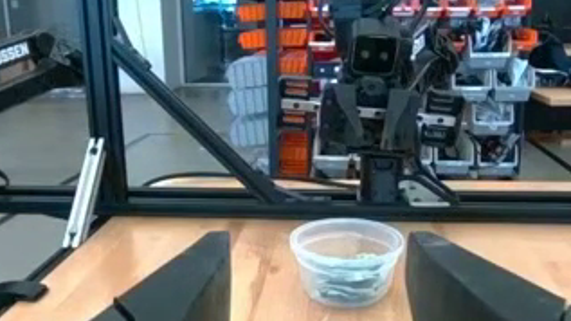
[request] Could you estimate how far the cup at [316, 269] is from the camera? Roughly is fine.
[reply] 50cm.
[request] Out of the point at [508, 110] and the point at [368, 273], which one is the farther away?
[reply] The point at [508, 110].
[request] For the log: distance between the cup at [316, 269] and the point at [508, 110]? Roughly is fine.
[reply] 187cm.
